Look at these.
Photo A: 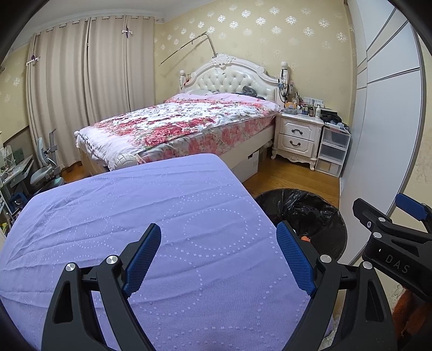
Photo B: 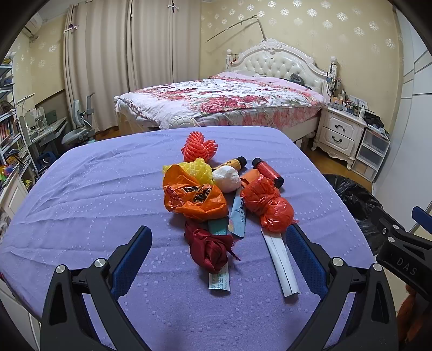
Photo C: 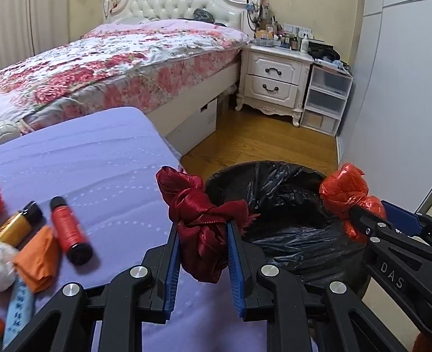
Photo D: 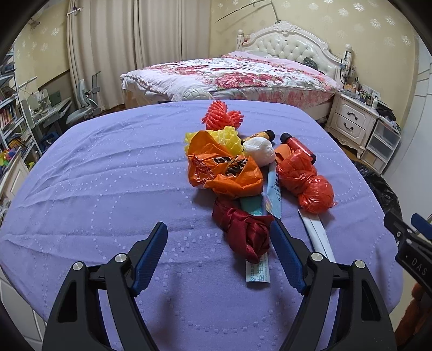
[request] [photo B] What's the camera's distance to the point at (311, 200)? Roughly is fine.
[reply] 23 centimeters
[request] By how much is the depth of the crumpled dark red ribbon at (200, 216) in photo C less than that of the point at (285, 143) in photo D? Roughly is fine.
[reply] 14 centimeters
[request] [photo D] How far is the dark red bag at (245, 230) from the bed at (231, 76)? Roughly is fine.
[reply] 77 centimeters
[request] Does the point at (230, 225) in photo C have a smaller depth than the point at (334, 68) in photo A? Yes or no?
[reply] yes
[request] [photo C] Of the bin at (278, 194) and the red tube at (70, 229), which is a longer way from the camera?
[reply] the bin
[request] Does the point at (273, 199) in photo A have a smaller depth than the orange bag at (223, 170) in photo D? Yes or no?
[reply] no
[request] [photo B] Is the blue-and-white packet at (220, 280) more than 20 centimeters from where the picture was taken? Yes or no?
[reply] no
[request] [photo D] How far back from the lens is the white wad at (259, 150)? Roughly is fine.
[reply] 19 centimeters
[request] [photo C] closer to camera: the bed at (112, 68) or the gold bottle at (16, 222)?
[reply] the gold bottle
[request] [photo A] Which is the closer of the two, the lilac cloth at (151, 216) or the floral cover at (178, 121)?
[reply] the lilac cloth
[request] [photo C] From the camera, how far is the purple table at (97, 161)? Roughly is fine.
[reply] 24 centimeters
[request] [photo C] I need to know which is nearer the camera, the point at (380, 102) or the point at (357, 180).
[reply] the point at (357, 180)
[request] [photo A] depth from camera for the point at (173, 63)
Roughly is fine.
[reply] 254 centimeters
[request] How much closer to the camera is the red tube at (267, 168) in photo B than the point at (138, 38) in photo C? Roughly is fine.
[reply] 94 centimeters
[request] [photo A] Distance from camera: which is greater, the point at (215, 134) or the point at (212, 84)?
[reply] the point at (212, 84)
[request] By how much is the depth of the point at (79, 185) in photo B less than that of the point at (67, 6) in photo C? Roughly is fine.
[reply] 161 centimeters
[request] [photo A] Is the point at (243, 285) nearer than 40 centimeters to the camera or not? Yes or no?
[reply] yes
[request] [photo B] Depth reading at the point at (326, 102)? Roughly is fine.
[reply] 133 centimeters
